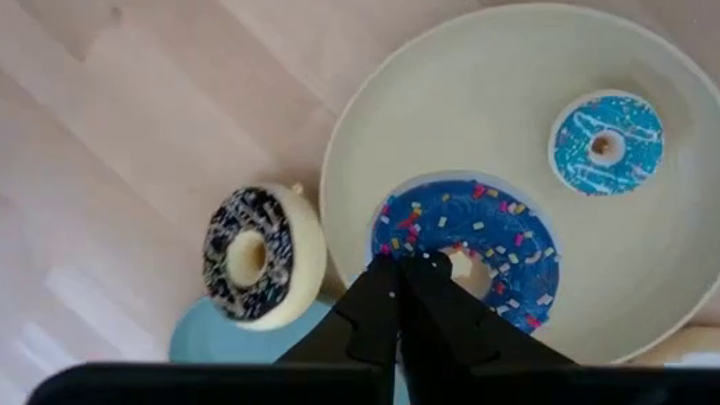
Input: How far back from the lens is the point at column 2, row 84 in millimetres? Digits only.
Output: 304
Input: Not the pixel distance, the real one: how far is the point at column 2, row 84 from the point at column 527, row 145 in millimetres? Digits only.
Output: 344
Input: Relative to the camera, is the point at column 50, row 16 nearer than the beige plate at column 492, row 66? (yes/no)
Output: no
Input: Checking: how far is the point at column 32, row 163 from my camera right now in millimetres? Digits only.
Output: 323
Input: What's the z-distance of the point at column 0, row 92 from the camera in millimetres? Digits only.
Output: 307
Input: 100 millimeters: is the point at column 598, row 336 farther than that from the camera? (yes/no)
Output: yes
